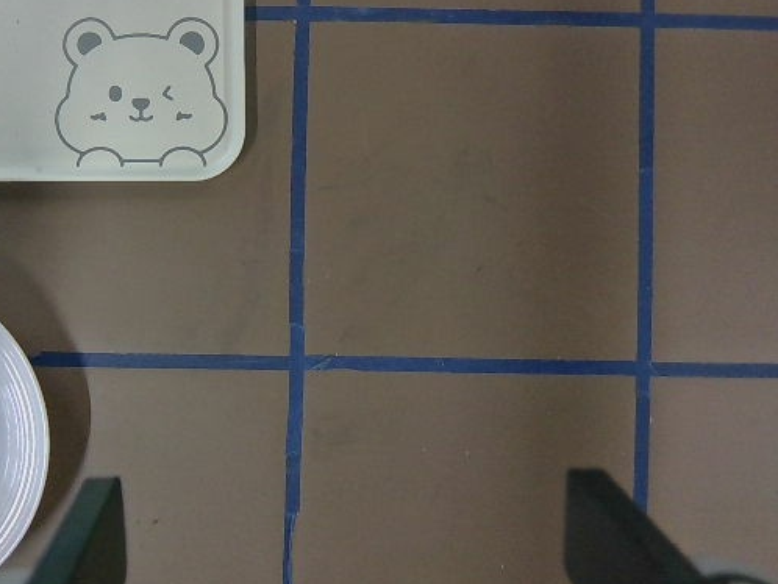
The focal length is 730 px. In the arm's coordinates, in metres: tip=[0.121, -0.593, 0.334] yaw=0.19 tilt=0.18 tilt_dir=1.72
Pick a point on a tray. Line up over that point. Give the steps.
Tray: pixel (7, 16)
Spot straight below the gripper: (303, 343)
Gap right in the image ≈ -0.197 m
Gap up in the image ≈ 0.229 m
Image right, in the arm's axes = (cos(yaw), sin(yaw)) = (cos(0.19), sin(0.19)) = (0.982, 0.189)
Image up, in the arm's axes = (-sin(yaw), cos(yaw)) = (-0.189, 0.982)
Move = gap right × image right + gap up × image up = -0.197 × (0.982, 0.189) + 0.229 × (-0.189, 0.982) = (-0.237, 0.188) m
Target = tip + move = (0.121, -0.593) + (-0.237, 0.188) = (-0.116, -0.405) m
Distance to move = √((-0.237)² + 0.188²) = 0.303 m
Lined up already (within 0.02 m)? 0.303 ≥ 0.02, so no
